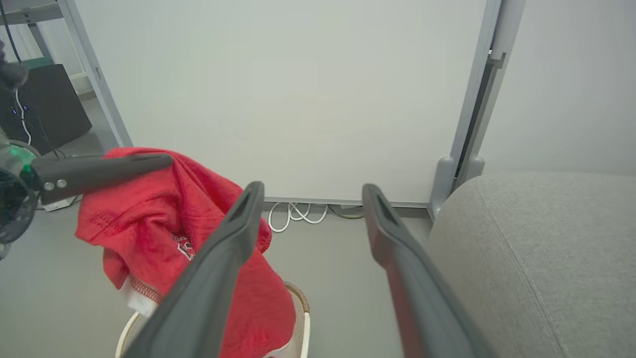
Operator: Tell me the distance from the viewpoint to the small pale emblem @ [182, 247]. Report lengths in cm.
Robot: 17.6
